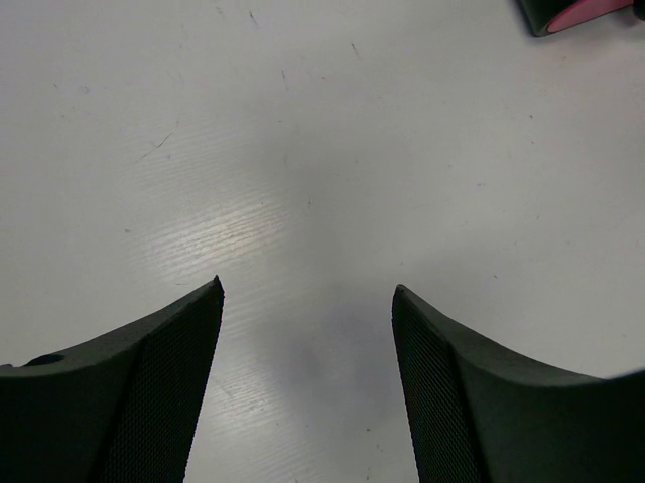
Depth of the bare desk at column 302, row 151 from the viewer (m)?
Approx. 0.31 m.

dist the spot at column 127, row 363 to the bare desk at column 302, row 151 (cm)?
Approx. 26 cm.

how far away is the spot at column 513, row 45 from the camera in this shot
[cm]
Approx. 34 cm.

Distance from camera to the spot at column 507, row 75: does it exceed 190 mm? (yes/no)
Yes.

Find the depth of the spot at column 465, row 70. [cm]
Approx. 33 cm.

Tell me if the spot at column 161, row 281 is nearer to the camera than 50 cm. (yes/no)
Yes.

